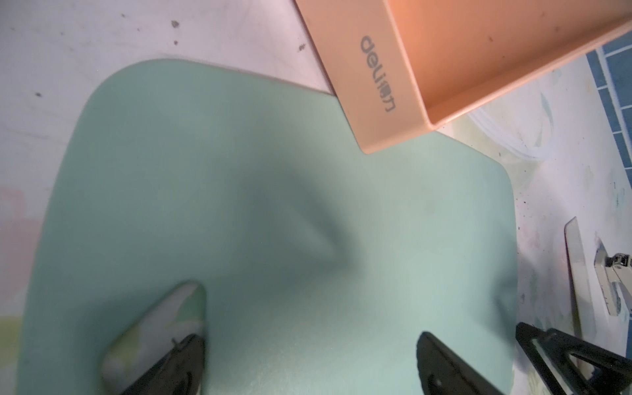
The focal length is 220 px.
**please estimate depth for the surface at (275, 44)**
109 mm

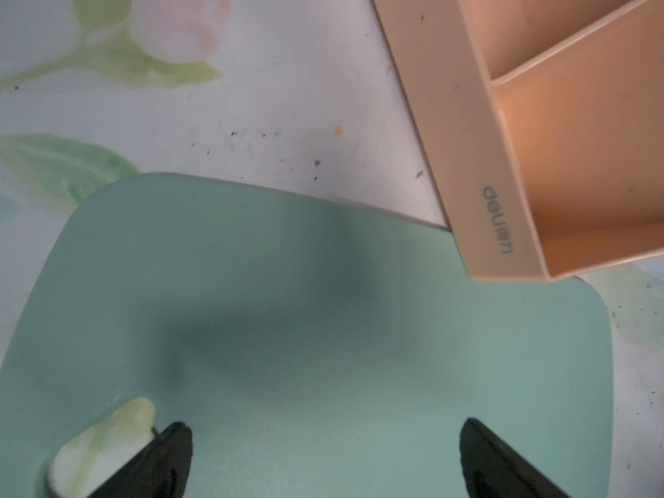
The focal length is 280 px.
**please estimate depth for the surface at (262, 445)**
127 mm

